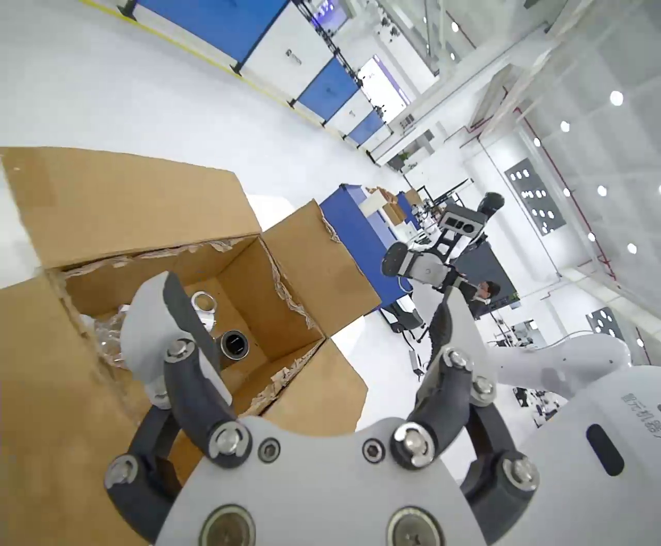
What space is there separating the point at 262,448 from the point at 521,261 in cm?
890.2

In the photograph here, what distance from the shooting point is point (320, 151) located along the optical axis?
13.069 feet

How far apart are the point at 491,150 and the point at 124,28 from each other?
311.82 inches

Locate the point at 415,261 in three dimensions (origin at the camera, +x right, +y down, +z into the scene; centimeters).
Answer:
(16.0, -3.0, 41.8)

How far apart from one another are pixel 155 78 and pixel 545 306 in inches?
366.20

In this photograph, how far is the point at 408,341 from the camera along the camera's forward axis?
2948 millimetres

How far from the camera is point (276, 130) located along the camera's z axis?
3.05m

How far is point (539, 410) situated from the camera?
6.71 meters

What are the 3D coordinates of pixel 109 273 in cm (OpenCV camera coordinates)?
(-23.0, -0.7, 25.8)

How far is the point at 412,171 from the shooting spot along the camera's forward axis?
275.37 inches

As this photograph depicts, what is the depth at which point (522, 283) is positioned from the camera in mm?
6970

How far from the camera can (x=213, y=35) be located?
8.042ft

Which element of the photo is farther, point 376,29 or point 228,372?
point 376,29

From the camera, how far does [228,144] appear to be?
6.930 feet

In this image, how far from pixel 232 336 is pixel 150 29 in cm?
316.5

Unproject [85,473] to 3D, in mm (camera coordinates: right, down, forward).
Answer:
(-168, 139, 157)

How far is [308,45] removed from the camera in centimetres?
322.4

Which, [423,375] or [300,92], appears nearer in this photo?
[423,375]

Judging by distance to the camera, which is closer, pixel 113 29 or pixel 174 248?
pixel 174 248

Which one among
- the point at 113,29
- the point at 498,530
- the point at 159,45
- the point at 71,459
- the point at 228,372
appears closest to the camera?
the point at 498,530

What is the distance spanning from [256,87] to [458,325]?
166.40 inches

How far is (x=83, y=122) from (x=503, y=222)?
8401 mm

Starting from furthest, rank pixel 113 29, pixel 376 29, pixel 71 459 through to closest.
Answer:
pixel 376 29, pixel 113 29, pixel 71 459
